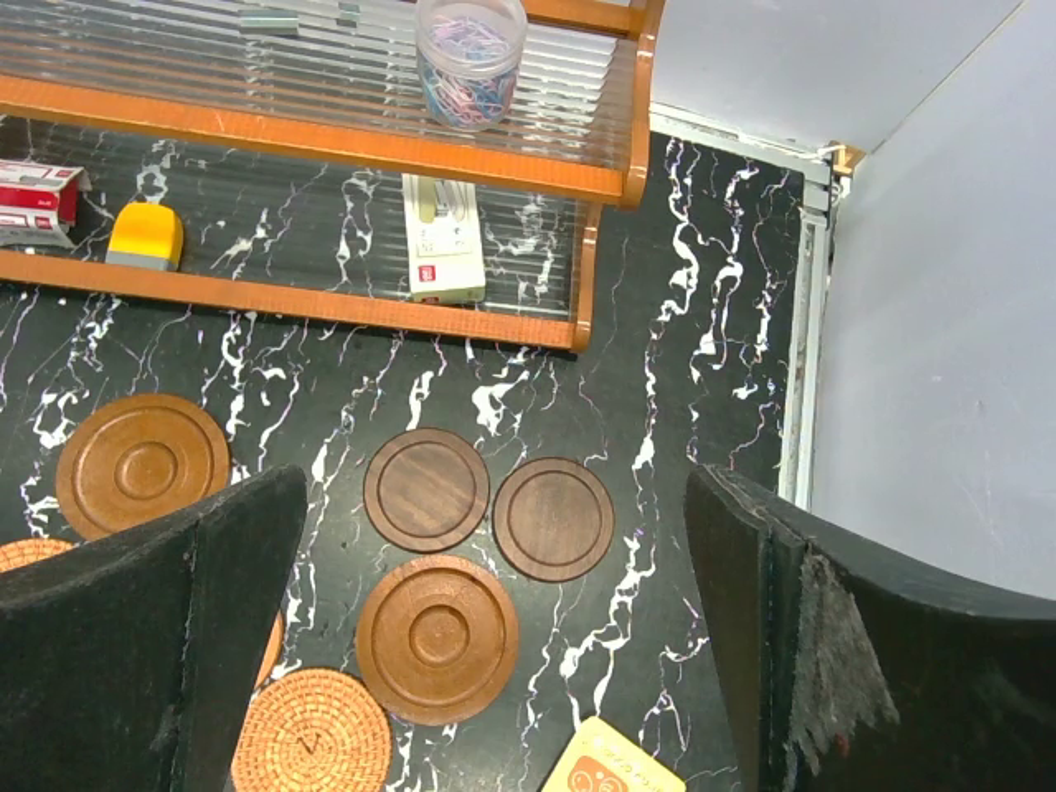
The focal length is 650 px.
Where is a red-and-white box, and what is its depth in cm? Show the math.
Location: (38, 193)
Opposite edges: (45, 165), (45, 245)
Apparent size = 245 − 165 = 80 px
Actual size ≈ 5.8 cm
Distance = focal length × actual size ÷ apparent size = 650 × 5.8 ÷ 80 = 47.1 cm
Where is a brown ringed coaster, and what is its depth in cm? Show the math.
Location: (438, 636)
Opposite edges: (437, 556), (437, 723)
Apparent size = 723 − 556 = 167 px
Actual size ≈ 10.7 cm
Distance = focal length × actual size ÷ apparent size = 650 × 10.7 ÷ 167 = 41.6 cm
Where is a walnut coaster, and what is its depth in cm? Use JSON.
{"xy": [144, 457], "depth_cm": 44.1}
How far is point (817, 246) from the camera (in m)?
0.588
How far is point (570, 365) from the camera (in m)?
0.513
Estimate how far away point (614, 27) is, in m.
0.416
